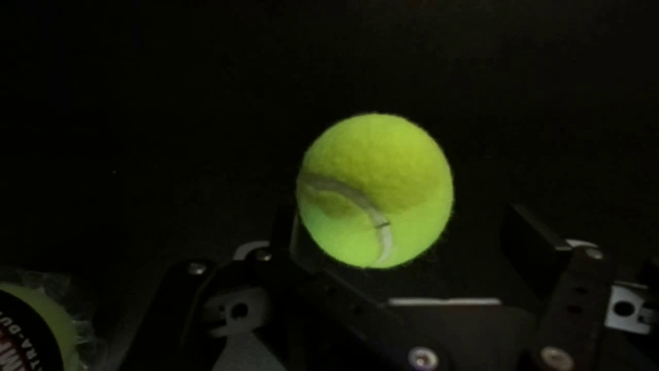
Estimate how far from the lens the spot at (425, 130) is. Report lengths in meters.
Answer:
0.21
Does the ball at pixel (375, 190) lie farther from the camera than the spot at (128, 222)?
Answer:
No.
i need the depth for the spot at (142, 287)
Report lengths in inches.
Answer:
8
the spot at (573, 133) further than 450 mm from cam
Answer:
No.
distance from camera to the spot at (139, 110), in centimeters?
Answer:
20
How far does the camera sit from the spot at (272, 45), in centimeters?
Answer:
20
